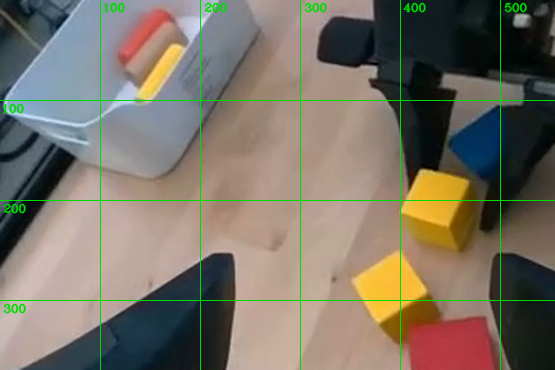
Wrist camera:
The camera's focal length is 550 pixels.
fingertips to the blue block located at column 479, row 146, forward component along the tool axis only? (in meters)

0.202

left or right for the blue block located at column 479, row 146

right

